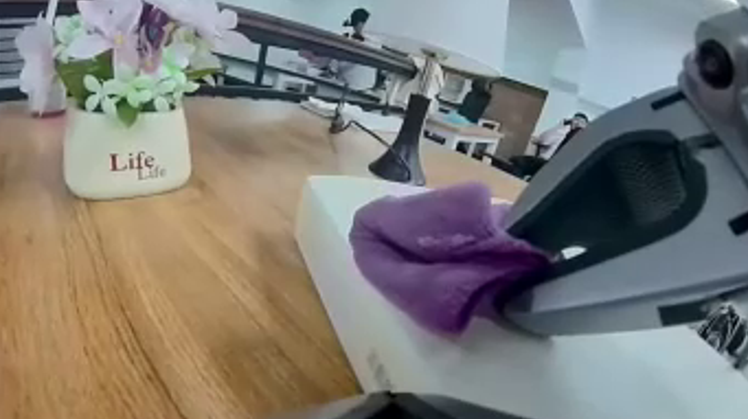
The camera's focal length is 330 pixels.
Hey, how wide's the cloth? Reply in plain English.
About 2.8in across.
